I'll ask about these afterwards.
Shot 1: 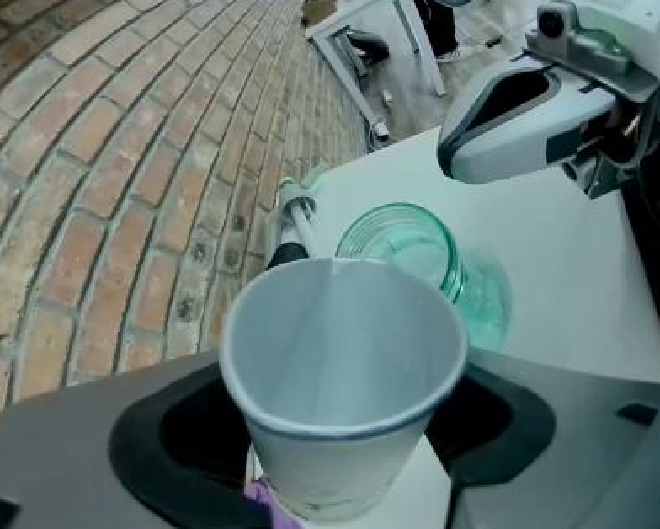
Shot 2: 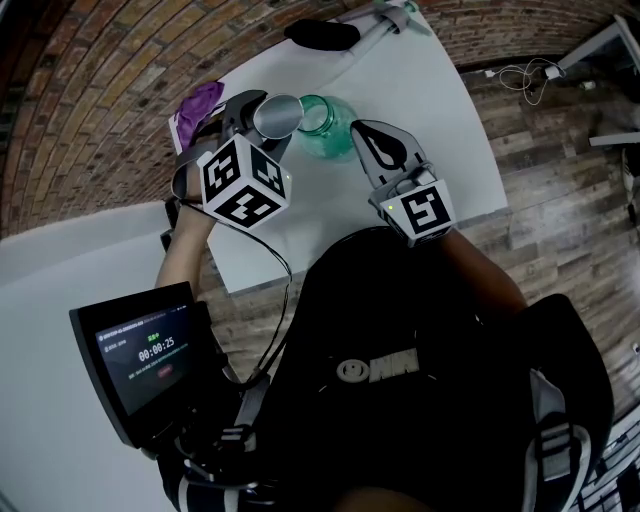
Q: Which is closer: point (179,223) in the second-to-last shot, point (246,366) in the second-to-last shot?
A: It's point (246,366) in the second-to-last shot.
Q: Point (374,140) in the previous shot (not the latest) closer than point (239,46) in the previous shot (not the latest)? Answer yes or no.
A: No.
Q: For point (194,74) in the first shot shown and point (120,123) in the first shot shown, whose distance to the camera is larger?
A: That's point (194,74) in the first shot shown.
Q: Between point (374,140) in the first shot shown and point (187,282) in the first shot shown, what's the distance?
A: I get 1.47 m.
